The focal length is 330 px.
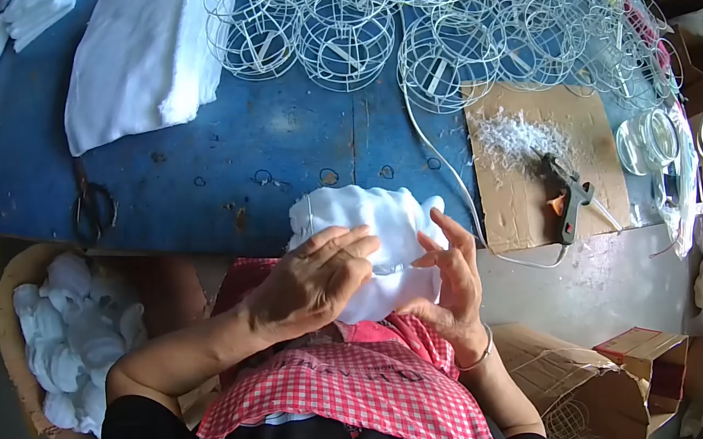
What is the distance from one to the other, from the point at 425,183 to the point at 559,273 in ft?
3.276

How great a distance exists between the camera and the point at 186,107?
41.0 cm

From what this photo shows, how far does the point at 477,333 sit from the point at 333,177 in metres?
0.270

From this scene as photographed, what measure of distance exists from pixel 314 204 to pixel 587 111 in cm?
51.7

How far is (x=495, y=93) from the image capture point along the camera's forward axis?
466 millimetres

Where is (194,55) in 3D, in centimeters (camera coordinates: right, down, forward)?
(-24.0, -23.4, 40.9)

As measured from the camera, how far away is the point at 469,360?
318 millimetres

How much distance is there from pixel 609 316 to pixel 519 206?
1.153 metres

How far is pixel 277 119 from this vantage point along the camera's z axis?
45.6 centimetres

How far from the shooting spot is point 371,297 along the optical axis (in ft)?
0.978

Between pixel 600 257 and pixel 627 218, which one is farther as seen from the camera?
pixel 600 257

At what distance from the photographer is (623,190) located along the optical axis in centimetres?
45.1

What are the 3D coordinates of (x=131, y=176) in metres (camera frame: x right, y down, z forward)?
(-0.347, -0.057, 0.437)

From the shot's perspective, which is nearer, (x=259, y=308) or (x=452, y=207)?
(x=259, y=308)

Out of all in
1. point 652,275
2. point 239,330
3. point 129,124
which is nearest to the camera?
point 239,330

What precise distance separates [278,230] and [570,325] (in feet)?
4.025

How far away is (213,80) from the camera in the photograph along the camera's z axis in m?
0.448

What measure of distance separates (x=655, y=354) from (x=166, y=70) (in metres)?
1.615

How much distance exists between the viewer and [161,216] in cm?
43.6

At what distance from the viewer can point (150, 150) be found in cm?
44.4

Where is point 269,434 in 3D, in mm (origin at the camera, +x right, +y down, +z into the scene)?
(-61, 155, 197)

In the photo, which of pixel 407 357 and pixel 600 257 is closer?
pixel 407 357

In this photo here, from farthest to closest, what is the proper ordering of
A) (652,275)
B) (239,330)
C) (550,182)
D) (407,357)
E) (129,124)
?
1. (652,275)
2. (550,182)
3. (129,124)
4. (407,357)
5. (239,330)
